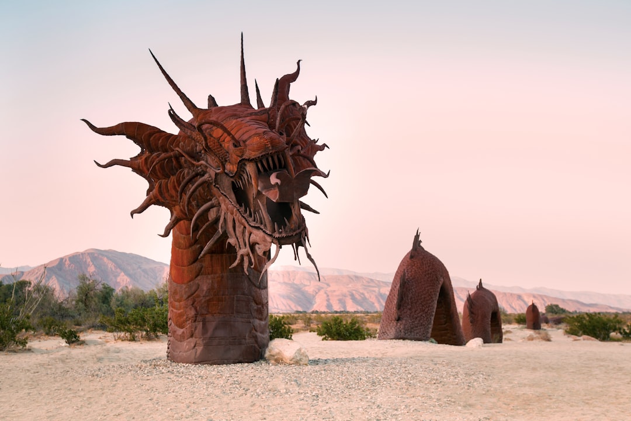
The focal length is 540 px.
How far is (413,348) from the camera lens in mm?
10258

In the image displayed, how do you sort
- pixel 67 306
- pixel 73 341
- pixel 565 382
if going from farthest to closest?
pixel 67 306 > pixel 73 341 > pixel 565 382

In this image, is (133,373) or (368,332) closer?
(133,373)

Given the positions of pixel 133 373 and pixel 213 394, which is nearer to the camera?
pixel 213 394

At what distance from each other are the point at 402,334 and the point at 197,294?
624 centimetres

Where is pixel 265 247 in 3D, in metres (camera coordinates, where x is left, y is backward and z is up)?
(0.49, -5.26, -0.36)

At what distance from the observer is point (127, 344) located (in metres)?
14.2

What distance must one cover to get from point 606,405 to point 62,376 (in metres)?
6.76

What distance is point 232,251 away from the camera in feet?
22.5

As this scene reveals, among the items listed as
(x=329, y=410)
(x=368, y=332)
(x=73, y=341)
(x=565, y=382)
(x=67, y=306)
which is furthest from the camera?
(x=67, y=306)

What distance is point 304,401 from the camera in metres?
5.45

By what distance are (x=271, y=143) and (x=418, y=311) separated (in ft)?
25.3

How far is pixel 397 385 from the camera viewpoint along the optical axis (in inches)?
247

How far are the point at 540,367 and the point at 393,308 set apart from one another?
4150mm

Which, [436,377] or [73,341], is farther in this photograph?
[73,341]

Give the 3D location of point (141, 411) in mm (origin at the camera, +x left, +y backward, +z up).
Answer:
(1659, -5156, -1921)

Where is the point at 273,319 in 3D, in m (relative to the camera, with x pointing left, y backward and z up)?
(0.96, -12.23, -2.47)

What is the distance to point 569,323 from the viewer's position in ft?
84.9

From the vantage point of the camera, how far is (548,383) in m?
7.11

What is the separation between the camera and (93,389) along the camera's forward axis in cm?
619

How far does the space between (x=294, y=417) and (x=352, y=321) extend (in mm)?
11005

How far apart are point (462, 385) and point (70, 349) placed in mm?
8030

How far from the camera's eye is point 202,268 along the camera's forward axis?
22.5ft
